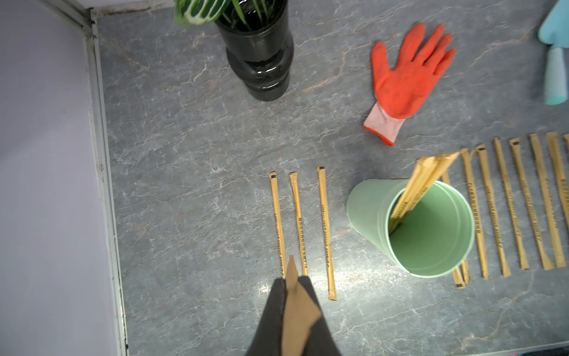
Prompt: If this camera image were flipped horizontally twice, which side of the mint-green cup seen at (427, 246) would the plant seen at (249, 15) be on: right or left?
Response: left

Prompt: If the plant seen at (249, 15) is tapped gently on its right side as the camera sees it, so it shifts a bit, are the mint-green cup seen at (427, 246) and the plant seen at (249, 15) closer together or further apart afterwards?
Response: further apart

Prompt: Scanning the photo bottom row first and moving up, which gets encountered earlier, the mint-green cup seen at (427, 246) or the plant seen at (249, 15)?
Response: the mint-green cup

